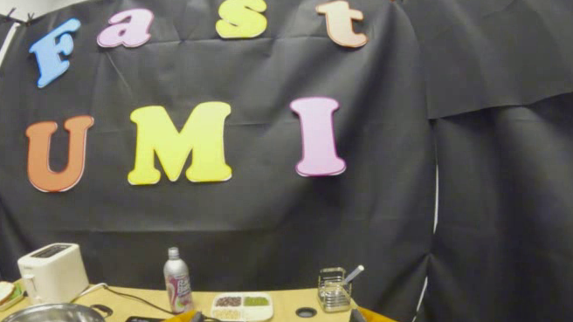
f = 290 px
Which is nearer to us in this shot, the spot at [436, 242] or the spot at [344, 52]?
The spot at [436, 242].
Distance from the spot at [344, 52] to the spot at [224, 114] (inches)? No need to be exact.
21 in.
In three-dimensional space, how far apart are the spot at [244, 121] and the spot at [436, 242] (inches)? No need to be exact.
32 in.
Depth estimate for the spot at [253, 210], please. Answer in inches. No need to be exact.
35 in.
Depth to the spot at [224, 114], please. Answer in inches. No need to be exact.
37 in.
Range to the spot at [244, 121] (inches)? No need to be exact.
37 in.
